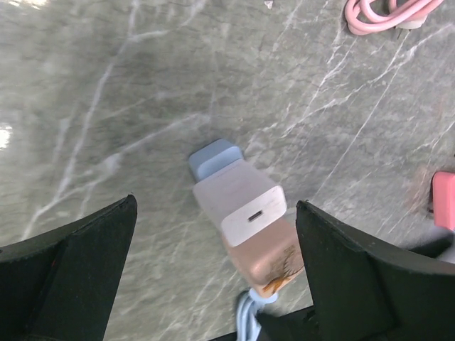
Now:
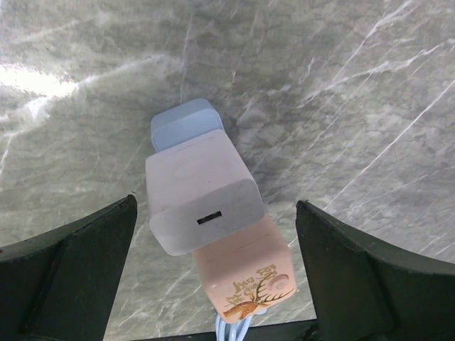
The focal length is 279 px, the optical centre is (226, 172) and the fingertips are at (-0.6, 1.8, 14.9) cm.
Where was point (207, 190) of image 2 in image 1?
[254, 197]
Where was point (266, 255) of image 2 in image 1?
[288, 238]
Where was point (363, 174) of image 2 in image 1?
[330, 178]
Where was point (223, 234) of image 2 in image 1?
[263, 225]
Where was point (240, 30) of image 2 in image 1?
[245, 91]
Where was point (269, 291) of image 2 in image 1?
[290, 267]
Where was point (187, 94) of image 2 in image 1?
[212, 137]
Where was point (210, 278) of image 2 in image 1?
[253, 260]
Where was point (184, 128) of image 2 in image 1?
[218, 161]
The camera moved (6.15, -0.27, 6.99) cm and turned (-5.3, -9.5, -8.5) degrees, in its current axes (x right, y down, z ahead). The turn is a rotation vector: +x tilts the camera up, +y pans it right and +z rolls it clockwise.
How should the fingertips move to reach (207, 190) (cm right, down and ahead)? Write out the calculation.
Same point in image 1: (254, 197)
Lens distortion: small
With the camera's turn undone = (254, 197) rotated by (5.3, 9.5, 8.5) degrees = (299, 179)
Shift in x = 299 - 207 = 92 px
Pixels from centre = 299 - 226 = 73 px
Depth = (focal length * move right - pixels from centre * move ahead) / shift = (279 * 6.15 - 73 * 6.99) / 92 = (1715.85 - 510.27) / 92 = 1205.58 / 92 = 13.1 cm
Right of the camera = (x - centre x) * depth / focal length = (207 - 226) * 13.1 / 279 = -0.9 cm
Down from the camera = (y - centre y) * depth / focal length = (190 - 172) * 13.1 / 279 = 0.8 cm
Offset = (right, down, depth) - fingertips = (-0.9, 0.8, 13.1) - (-0.6, 1.8, 14.9) = (-0.3, -1.0, -1.8) cm
Would closing now pinch that exact spot? no
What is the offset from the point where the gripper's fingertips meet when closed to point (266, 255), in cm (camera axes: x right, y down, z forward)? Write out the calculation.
Same point in image 1: (288, 238)
Lens distortion: small
With the camera's turn undone = (288, 238) rotated by (5.3, 9.5, 8.5) degrees = (328, 226)
Shift in x = 328 - 266 = 62 px
Pixels from centre = 328 - 226 = 102 px
Depth = (focal length * move right - pixels from centre * move ahead) / shift = (279 * 6.15 - 102 * 6.99) / 62 = (1715.85 - 712.98) / 62 = 1002.87 / 62 = 16.2 cm
Right of the camera = (x - centre x) * depth / focal length = (266 - 226) * 16.2 / 279 = 2.3 cm
Down from the camera = (y - centre y) * depth / focal length = (255 - 172) * 16.2 / 279 = 4.8 cm
Offset = (right, down, depth) - fingertips = (2.3, 4.8, 16.2) - (-0.6, 1.8, 14.9) = (2.9, 3.0, 1.3) cm
Would closing now pinch that exact spot? no
